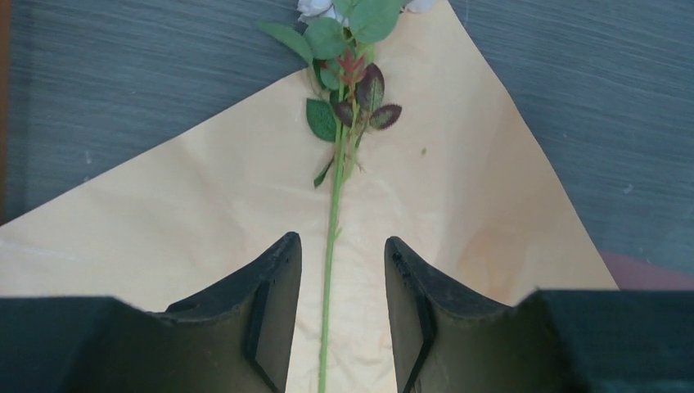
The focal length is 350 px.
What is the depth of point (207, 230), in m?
0.301
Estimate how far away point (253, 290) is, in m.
0.085
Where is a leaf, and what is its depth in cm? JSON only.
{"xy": [281, 32], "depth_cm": 28.1}
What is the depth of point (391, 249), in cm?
12.5
